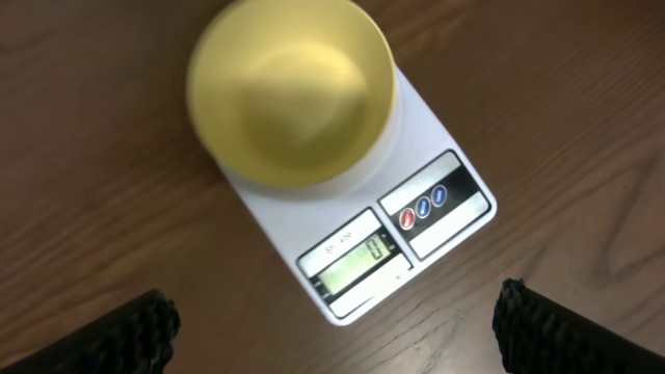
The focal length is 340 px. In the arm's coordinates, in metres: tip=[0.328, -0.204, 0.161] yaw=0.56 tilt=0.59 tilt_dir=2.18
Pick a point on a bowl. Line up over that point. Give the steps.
Bowl: at (291, 88)
Where the gripper would land: (339, 261)
Gap right in the image ≈ -0.034 m
Gap up in the image ≈ 0.119 m
Image right, in the arm's axes = (cos(yaw), sin(yaw)) = (cos(0.56), sin(0.56)) = (0.847, 0.531)
Image up, in the arm's axes = (-sin(yaw), cos(yaw)) = (-0.531, 0.847)
Move = gap right × image right + gap up × image up = -0.034 × (0.847, 0.531) + 0.119 × (-0.531, 0.847) = (-0.092, 0.083) m
Target = tip + move = (0.328, -0.204) + (-0.092, 0.083) = (0.236, -0.121) m
Length of the move = √((-0.092)² + 0.083²) = 0.124 m
Lined up already (within 0.02 m)? 0.124 ≥ 0.02, so no
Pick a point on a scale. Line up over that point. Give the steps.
Scale: at (421, 135)
Where the gripper would land: (339, 261)
Gap right in the image ≈ 0.059 m
Gap up in the image ≈ 0.093 m
Image right, in the arm's axes = (cos(yaw), sin(yaw)) = (cos(0.56), sin(0.56)) = (0.847, 0.531)
Image up, in the arm's axes = (-sin(yaw), cos(yaw)) = (-0.531, 0.847)
Move = gap right × image right + gap up × image up = 0.059 × (0.847, 0.531) + 0.093 × (-0.531, 0.847) = (0.001, 0.110) m
Target = tip + move = (0.328, -0.204) + (0.001, 0.110) = (0.329, -0.094) m
Length of the move = √(0.001² + 0.110²) = 0.110 m
Lined up already (within 0.02 m)? 0.110 ≥ 0.02, so no
